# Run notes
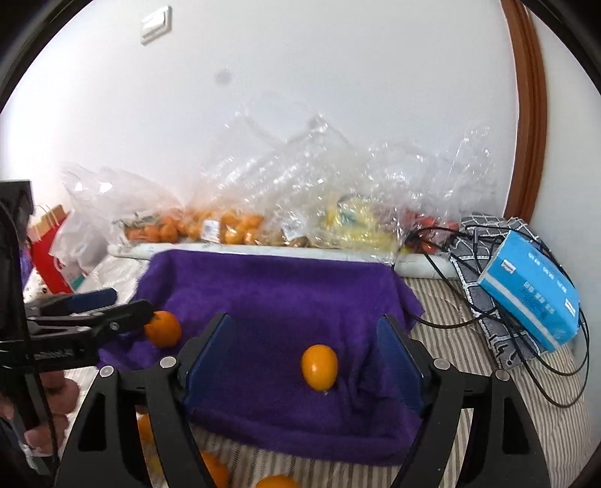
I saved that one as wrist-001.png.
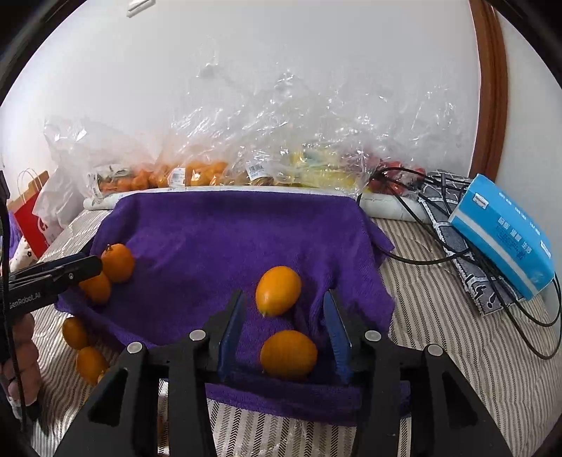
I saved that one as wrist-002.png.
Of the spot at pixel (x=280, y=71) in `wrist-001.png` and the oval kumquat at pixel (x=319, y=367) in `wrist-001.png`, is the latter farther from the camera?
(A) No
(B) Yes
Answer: A
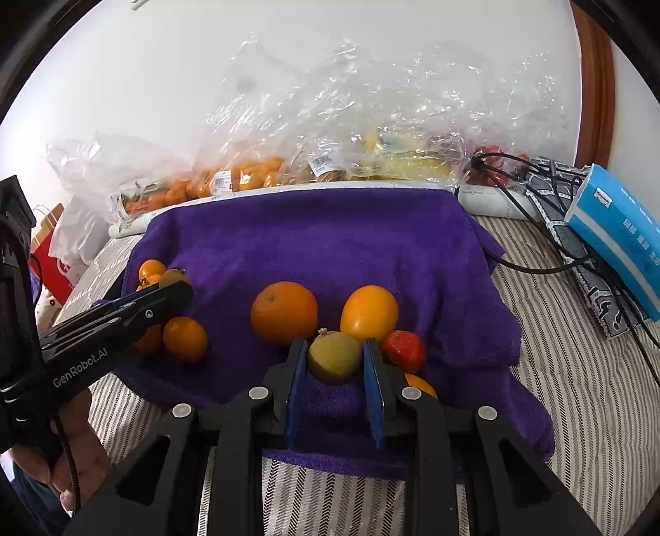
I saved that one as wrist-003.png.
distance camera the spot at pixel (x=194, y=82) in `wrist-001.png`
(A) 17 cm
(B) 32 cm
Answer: B
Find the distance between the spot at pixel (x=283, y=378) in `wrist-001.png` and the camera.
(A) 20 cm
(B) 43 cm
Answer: A
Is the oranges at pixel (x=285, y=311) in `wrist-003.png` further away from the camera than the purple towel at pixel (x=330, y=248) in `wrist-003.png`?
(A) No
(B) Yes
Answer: A
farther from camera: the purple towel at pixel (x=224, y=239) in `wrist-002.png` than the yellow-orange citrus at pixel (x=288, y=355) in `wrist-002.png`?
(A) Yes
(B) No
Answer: A
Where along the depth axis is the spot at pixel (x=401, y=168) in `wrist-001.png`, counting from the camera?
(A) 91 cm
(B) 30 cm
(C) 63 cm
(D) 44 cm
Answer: B
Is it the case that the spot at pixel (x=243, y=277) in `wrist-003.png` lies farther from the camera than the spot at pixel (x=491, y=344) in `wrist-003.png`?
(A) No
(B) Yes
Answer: B
